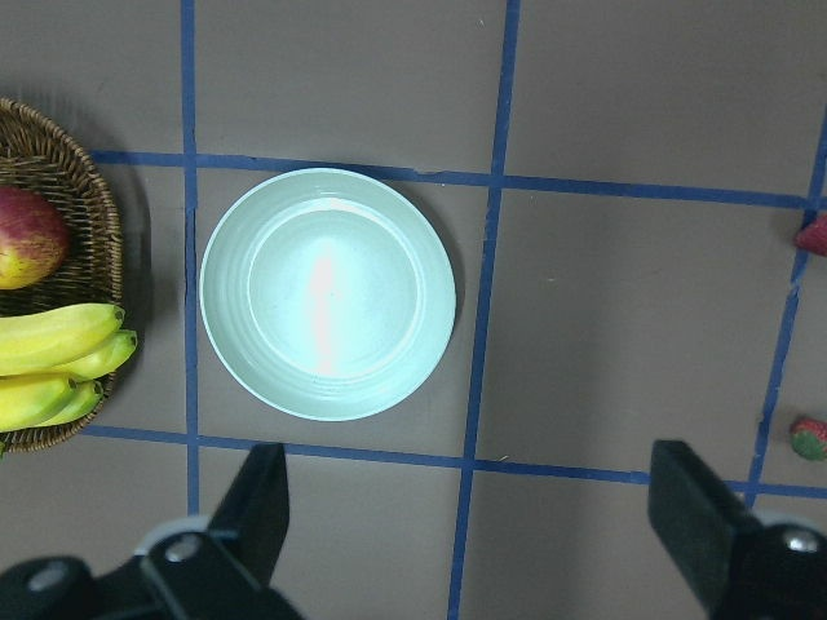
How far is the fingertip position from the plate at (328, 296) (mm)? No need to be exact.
around 339 mm
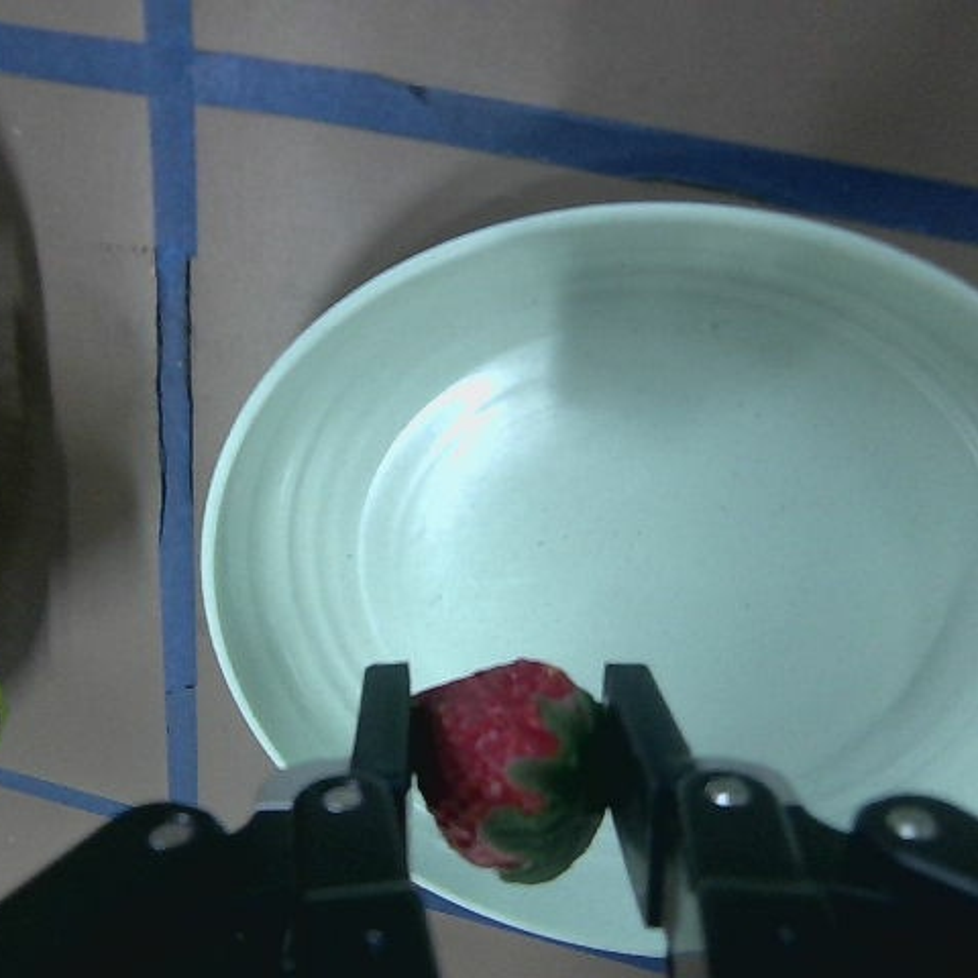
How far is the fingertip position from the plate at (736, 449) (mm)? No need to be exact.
around 75 mm
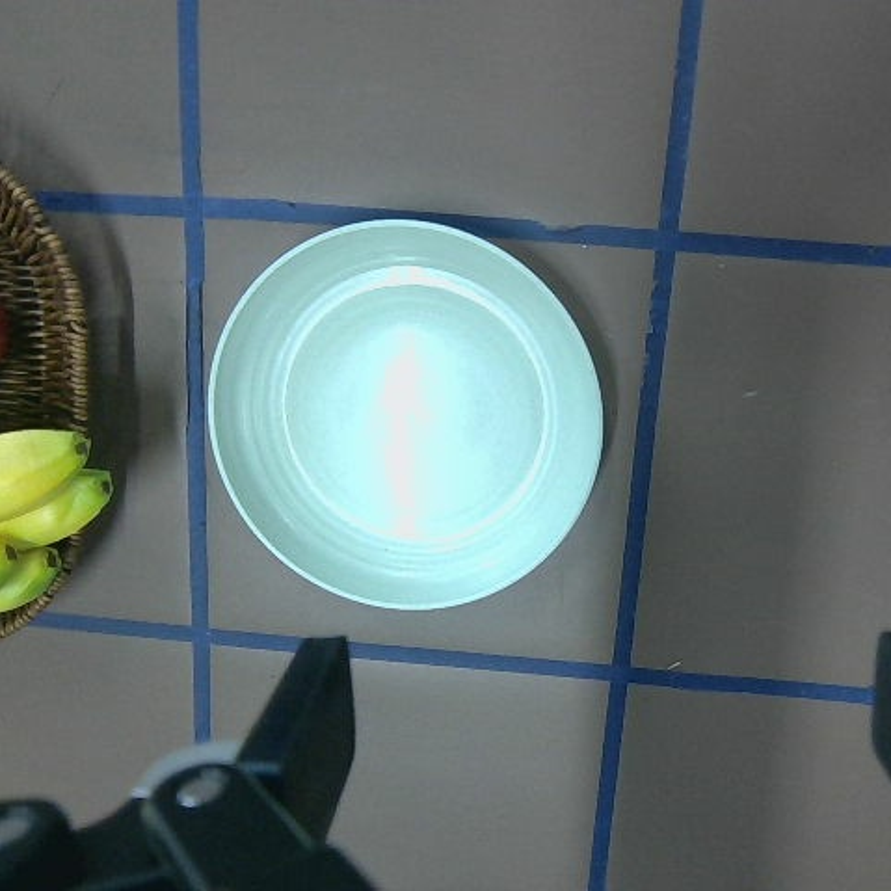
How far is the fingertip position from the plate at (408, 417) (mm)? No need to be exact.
around 309 mm
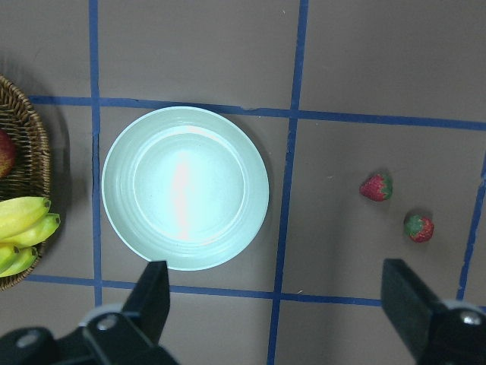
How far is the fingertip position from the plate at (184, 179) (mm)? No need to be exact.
around 294 mm
